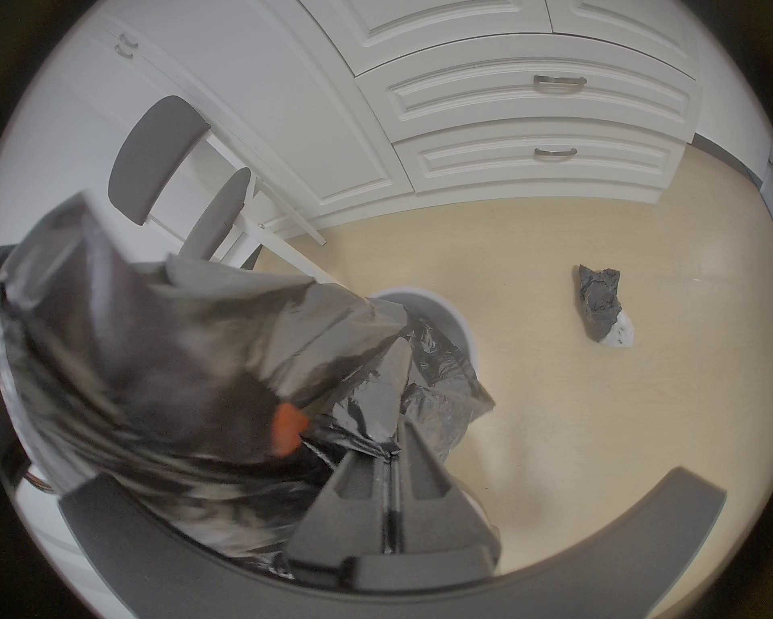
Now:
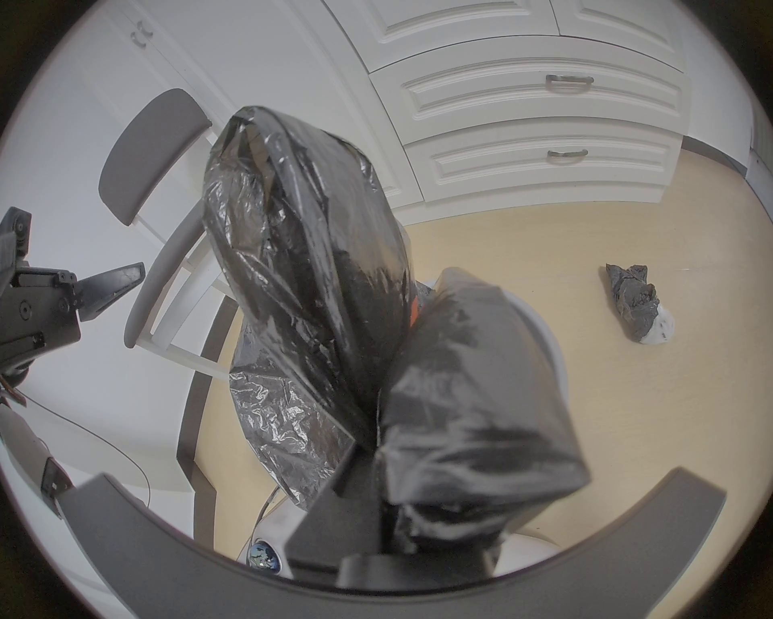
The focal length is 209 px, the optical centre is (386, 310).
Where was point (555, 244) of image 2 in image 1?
[534, 240]
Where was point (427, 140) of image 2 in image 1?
[414, 138]
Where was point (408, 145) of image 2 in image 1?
[397, 142]
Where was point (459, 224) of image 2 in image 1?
[448, 214]
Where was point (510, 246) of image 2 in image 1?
[491, 239]
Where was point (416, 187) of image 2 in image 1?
[406, 179]
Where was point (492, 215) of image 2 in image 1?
[480, 206]
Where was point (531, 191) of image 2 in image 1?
[518, 185]
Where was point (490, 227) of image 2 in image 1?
[476, 218]
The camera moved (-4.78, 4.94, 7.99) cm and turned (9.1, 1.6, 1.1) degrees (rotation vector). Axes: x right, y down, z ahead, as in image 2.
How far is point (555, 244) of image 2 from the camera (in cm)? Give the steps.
Match in image 1: (534, 240)
Lens distortion: too large to triangulate
Depth ≈ 42.3 cm
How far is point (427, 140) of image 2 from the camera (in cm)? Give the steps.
Match in image 1: (414, 138)
Lens distortion: too large to triangulate
Depth ≈ 40.3 cm
